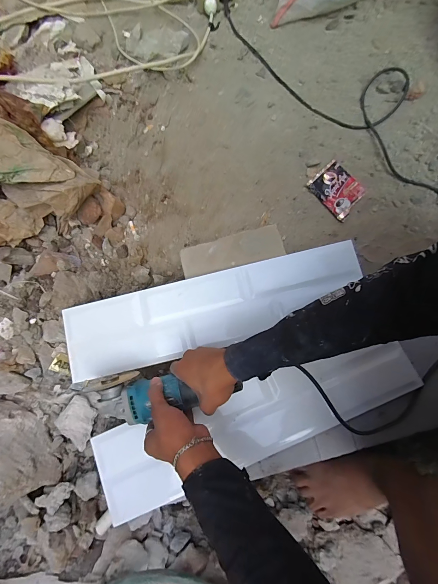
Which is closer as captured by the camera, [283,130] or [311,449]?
[311,449]

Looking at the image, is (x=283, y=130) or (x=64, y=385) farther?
(x=283, y=130)

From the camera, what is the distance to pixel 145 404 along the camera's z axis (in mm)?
454

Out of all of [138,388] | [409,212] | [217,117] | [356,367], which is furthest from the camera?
[217,117]

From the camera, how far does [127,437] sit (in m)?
0.506

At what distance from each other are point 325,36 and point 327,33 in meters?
0.012

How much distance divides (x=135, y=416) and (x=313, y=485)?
34.4 centimetres

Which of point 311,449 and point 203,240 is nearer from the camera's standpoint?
point 311,449

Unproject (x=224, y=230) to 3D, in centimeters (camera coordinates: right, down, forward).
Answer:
(1.3, -14.7, 65.9)

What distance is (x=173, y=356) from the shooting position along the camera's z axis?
532mm

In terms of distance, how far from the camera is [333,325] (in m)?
0.366

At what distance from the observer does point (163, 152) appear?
676 millimetres

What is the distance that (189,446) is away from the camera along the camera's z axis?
0.361 m

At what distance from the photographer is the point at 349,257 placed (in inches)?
21.11

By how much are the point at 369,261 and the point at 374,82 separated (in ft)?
1.337

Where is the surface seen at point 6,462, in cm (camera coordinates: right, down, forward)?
(-36.2, 29.0, 47.0)

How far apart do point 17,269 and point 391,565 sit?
0.905 meters

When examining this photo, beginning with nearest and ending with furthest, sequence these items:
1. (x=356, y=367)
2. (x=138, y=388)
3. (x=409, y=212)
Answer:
(x=138, y=388) → (x=356, y=367) → (x=409, y=212)

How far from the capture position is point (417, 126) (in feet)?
2.008

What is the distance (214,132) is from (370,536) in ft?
2.967

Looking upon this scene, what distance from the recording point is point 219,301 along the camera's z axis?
0.535 meters

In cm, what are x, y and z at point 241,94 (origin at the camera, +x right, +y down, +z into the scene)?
(5.5, -48.5, 67.6)

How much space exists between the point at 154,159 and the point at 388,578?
97.1 cm
